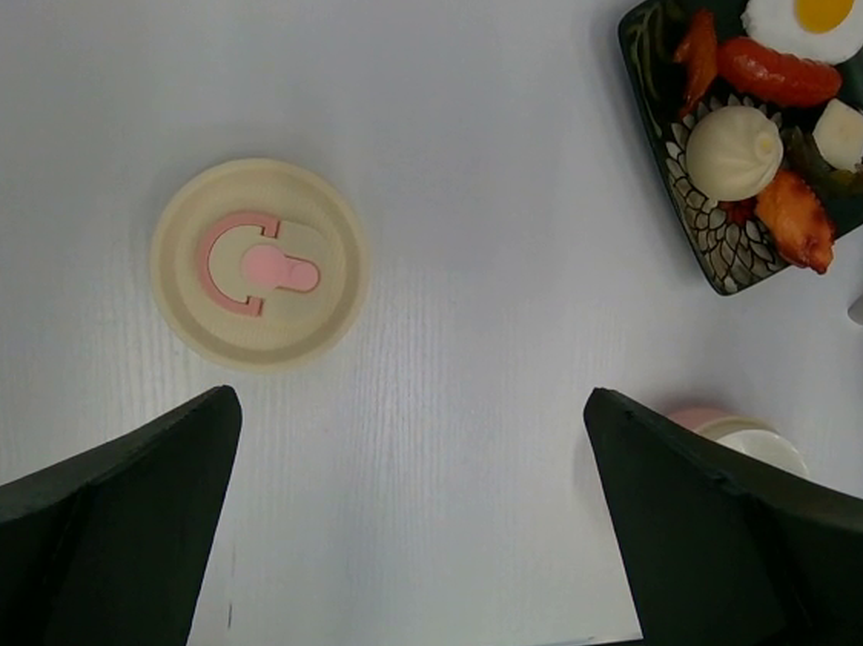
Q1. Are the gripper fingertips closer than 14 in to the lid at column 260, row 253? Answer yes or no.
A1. Yes

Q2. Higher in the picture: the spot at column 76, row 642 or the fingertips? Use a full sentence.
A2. The fingertips are higher in the picture.

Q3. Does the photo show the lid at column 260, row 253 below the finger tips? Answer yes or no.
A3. No.

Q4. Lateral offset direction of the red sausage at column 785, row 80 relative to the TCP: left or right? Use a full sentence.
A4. The red sausage at column 785, row 80 is positioned to the gripper's right.

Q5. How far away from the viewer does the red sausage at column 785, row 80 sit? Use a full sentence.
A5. The distance between the lens and the red sausage at column 785, row 80 is 14.7 in.

